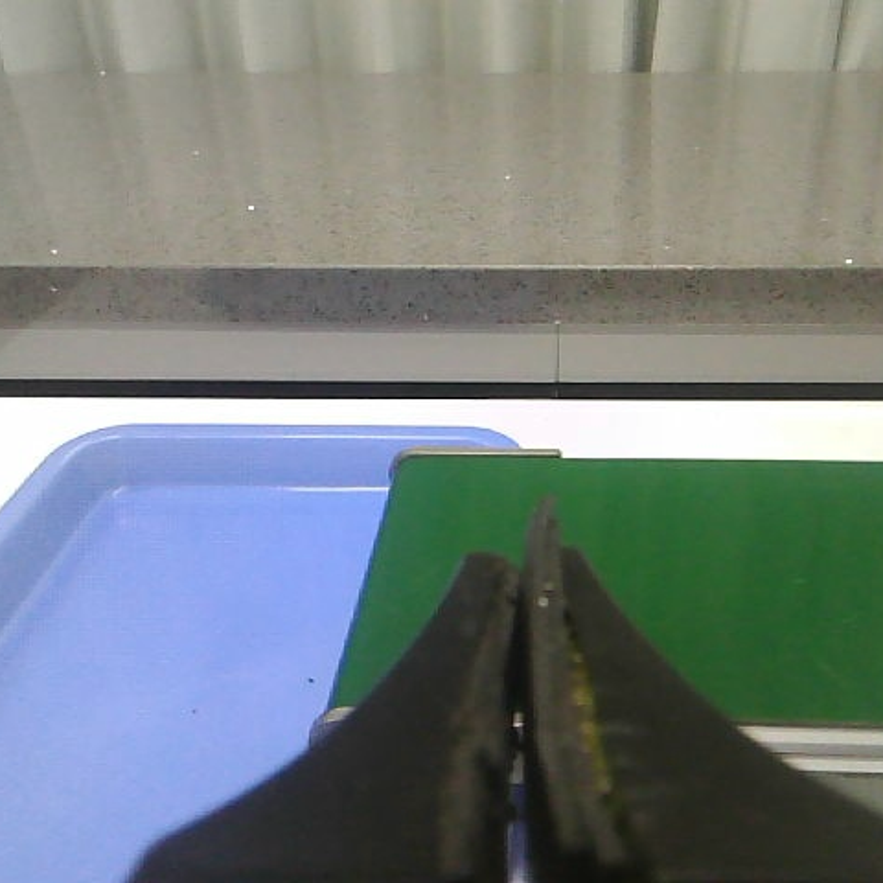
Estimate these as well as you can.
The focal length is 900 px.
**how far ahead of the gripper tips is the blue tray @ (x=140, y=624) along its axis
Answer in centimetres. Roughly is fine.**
Estimated 26 centimetres.

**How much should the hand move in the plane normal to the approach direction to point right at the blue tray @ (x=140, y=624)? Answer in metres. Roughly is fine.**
Shift 0.17 metres to the left and 0.17 metres down.

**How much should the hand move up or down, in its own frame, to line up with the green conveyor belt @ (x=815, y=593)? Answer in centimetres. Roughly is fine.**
Go 11 centimetres down.

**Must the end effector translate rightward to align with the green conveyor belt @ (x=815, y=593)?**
yes

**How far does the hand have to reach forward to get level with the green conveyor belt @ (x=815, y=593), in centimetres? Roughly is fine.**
Still 20 centimetres.

